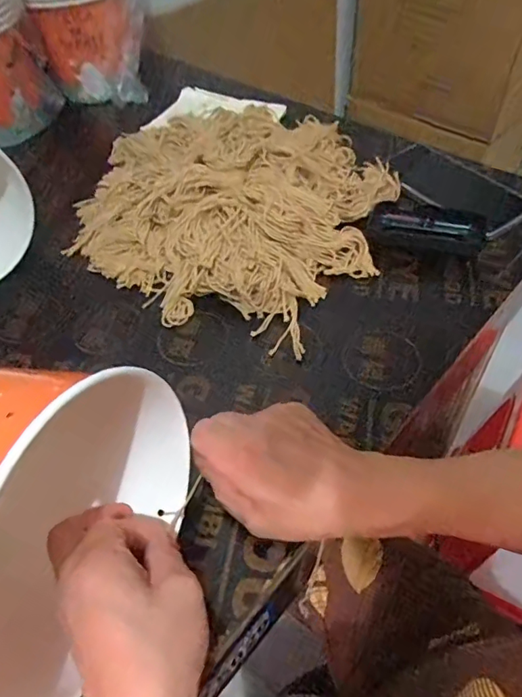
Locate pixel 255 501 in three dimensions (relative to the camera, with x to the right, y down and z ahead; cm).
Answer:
(-0.3, 9.1, 28.9)

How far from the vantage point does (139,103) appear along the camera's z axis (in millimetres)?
707

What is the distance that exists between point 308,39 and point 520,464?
1.990ft

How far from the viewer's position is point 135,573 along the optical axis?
0.784 ft

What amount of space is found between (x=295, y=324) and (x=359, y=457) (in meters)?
0.152

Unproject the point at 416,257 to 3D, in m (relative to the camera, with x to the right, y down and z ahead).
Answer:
(0.151, -0.089, 0.474)

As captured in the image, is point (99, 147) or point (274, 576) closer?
point (274, 576)

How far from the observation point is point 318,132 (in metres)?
0.546

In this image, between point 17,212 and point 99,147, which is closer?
point 17,212

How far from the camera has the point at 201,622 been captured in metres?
0.236

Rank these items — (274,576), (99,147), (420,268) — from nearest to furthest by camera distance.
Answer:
(274,576)
(420,268)
(99,147)

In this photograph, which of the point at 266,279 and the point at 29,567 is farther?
the point at 266,279

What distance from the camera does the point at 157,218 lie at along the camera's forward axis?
0.488 m

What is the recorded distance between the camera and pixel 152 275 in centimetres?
47.3

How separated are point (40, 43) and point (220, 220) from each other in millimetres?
399

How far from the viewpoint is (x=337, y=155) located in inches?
21.37

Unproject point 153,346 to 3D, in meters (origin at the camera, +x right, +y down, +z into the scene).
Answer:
(-0.095, -0.002, 0.429)

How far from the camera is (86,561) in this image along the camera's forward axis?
0.242m

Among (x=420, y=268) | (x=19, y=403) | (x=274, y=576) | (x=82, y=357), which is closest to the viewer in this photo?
(x=19, y=403)

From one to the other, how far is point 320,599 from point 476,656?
0.172 metres

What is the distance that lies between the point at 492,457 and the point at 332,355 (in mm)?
143

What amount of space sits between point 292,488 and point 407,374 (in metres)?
0.165

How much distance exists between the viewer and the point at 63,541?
28.1 cm
